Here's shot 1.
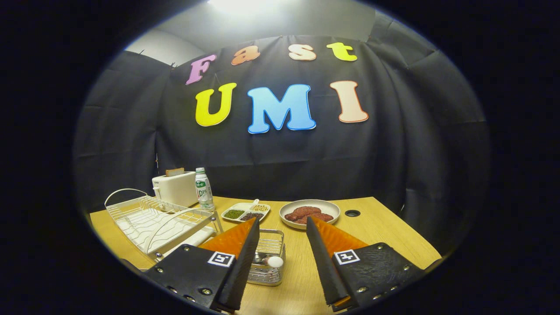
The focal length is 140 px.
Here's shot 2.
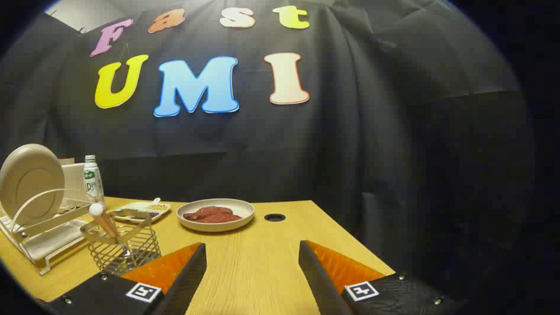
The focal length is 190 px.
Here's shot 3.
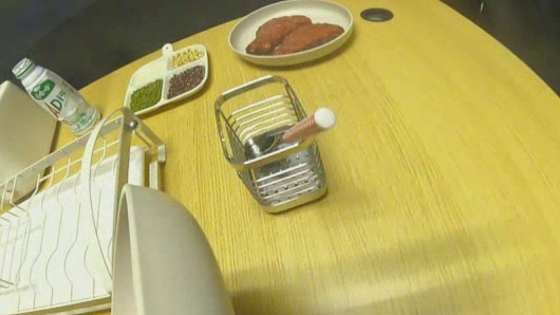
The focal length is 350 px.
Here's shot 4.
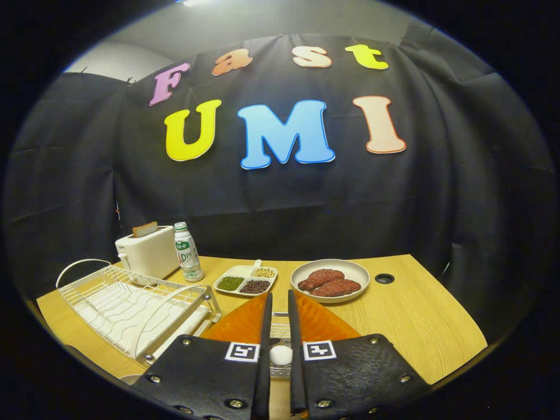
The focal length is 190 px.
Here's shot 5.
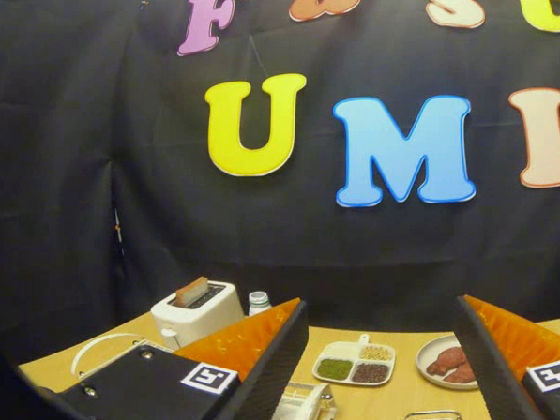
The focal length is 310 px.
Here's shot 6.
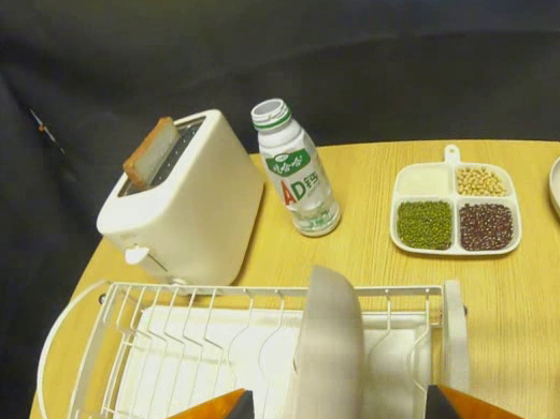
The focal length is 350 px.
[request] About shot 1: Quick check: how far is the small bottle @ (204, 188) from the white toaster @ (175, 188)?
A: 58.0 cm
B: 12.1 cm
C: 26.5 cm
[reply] B
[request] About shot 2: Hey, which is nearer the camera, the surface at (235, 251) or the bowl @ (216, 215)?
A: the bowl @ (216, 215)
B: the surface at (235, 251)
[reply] B
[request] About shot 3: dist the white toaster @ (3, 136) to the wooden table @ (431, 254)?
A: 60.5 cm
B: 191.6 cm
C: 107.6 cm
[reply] A
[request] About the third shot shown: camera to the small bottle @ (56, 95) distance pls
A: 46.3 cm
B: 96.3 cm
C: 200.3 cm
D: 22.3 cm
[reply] A
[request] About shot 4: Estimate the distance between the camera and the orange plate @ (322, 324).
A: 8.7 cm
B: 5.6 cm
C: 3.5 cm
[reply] A
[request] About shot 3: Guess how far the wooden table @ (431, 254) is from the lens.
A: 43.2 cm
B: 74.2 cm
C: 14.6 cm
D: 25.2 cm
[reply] D
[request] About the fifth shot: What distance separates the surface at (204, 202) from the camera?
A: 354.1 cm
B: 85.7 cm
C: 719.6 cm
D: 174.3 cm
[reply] B
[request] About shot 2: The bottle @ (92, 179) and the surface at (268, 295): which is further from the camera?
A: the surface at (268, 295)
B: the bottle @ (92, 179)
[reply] B
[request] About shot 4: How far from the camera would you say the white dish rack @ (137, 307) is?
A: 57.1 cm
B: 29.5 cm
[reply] B
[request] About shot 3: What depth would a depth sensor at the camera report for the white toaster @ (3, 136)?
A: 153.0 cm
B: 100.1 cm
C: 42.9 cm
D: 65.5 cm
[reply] C
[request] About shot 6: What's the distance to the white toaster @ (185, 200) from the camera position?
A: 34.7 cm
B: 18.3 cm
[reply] A
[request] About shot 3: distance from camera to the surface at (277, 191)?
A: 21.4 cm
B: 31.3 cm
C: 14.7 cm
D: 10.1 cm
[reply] B
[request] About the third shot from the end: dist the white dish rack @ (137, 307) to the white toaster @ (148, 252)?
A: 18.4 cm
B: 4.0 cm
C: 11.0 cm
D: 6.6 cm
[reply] A
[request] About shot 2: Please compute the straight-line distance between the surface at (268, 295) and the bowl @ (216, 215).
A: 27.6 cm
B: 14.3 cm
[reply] A
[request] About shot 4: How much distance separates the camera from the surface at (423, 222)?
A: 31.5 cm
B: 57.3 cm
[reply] B
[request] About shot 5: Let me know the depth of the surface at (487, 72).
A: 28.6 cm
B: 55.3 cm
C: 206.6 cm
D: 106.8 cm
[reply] B
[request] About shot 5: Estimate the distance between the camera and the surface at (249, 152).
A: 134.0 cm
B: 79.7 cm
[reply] B
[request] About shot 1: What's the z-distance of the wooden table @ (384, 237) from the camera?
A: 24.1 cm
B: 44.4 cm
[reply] A
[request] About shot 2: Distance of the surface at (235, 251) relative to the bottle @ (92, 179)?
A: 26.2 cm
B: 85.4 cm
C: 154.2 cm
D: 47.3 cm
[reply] D
